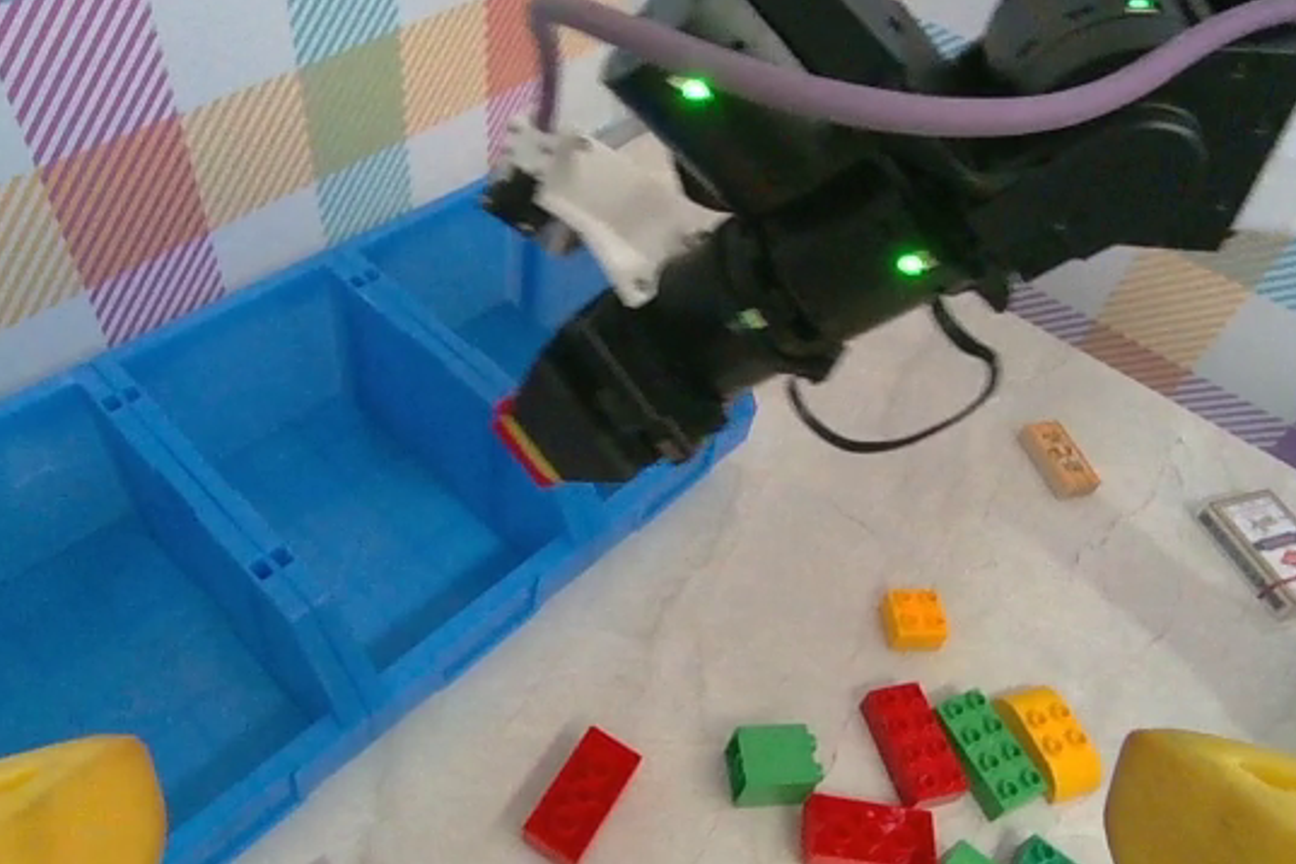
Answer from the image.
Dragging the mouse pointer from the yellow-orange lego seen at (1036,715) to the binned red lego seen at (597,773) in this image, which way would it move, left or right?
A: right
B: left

B

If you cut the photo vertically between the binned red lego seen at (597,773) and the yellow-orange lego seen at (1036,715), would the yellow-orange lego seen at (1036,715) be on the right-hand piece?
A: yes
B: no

A

